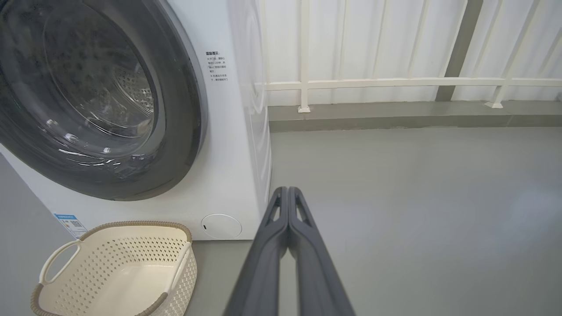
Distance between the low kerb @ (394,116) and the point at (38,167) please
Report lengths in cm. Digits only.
132.6
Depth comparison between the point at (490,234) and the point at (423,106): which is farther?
point at (423,106)
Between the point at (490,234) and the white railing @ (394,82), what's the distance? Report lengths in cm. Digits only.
83.0
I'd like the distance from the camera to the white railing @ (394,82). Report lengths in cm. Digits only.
112.9
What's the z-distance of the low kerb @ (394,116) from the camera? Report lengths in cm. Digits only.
111.6
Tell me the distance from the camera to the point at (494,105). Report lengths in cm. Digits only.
113.8
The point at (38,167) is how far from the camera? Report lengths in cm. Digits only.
43.7
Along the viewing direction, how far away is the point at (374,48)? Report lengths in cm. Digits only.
107.9
